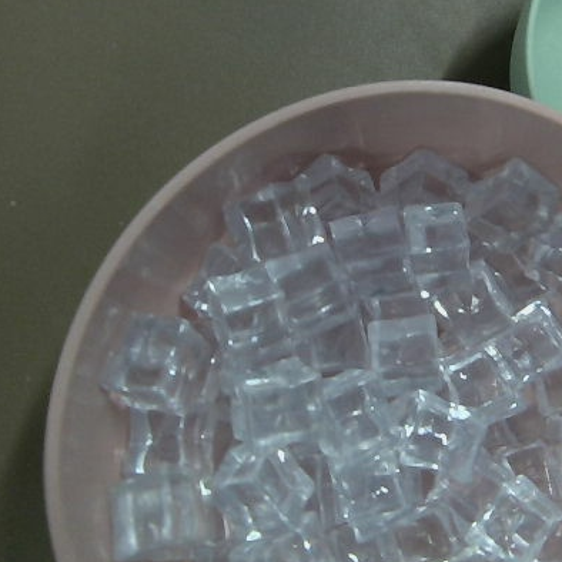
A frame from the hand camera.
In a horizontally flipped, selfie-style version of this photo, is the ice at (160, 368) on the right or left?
right
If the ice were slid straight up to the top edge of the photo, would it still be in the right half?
no
